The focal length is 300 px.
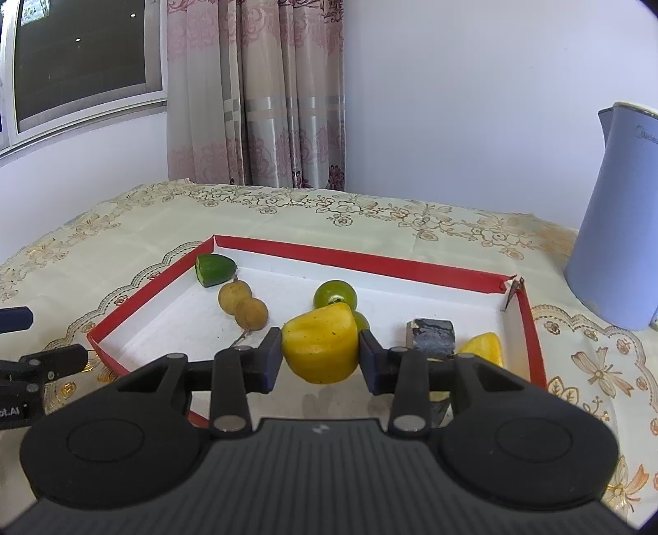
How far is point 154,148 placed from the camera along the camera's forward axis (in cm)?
86.9

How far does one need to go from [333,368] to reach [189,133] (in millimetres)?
868

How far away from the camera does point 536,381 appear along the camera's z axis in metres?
0.148

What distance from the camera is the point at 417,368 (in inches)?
3.23

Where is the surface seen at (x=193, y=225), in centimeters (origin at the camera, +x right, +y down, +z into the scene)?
(-19.4, -5.5, 44.1)

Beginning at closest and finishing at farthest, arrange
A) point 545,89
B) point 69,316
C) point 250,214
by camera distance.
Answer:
point 69,316, point 250,214, point 545,89

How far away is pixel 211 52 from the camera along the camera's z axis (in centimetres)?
67.2

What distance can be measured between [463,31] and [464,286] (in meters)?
0.948

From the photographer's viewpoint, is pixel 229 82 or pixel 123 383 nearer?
pixel 123 383

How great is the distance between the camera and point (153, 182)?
904mm

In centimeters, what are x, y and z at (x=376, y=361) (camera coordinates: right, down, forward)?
(1.9, 3.4, 10.0)

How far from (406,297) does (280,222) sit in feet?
0.736

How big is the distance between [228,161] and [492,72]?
2.868ft

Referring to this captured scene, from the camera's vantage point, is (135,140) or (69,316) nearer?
(69,316)

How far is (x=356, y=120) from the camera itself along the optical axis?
45.19 inches

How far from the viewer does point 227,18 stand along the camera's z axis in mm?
650

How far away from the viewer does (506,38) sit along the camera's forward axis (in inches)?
24.31

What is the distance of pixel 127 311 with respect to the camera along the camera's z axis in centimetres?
22.6

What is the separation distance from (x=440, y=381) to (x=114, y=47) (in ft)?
3.798

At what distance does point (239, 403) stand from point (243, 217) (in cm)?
41.1

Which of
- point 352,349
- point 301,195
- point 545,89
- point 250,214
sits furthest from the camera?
point 545,89

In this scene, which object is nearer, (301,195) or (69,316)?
(69,316)

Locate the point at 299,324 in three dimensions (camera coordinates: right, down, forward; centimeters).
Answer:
(-0.9, 2.9, 13.9)
